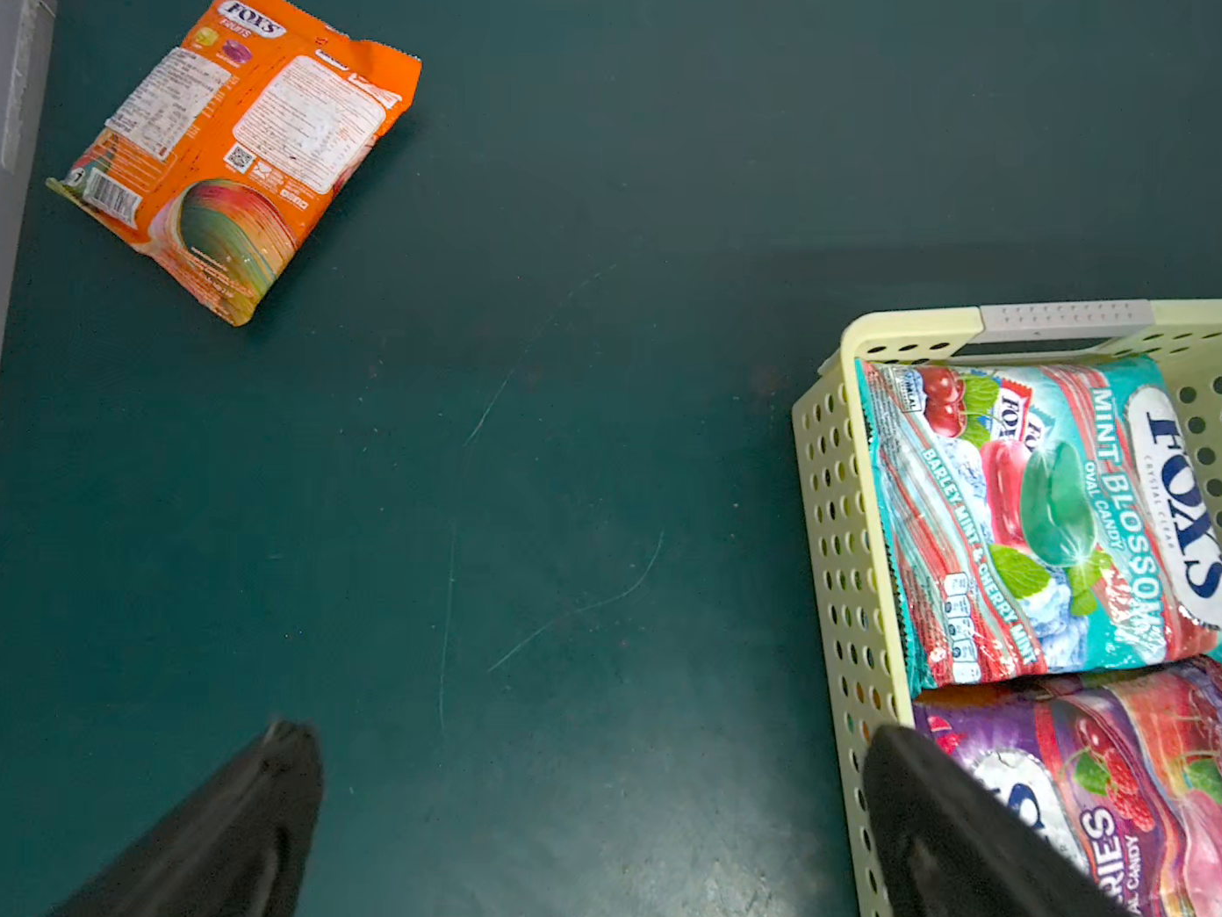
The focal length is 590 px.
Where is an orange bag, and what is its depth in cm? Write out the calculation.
Position in the image: (212, 169)
Endpoints: (145, 254), (319, 21)
Span in pixels = √((319 - 145)² + (254 - 21)²) = 291 px
Actual span ≈ 16.6 cm
Depth = focal length · actual span / span in pixels = 590 · 16.6 / 291 = 33.7 cm
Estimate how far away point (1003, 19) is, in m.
0.395
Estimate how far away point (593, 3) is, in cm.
38.1
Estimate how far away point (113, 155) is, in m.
0.318
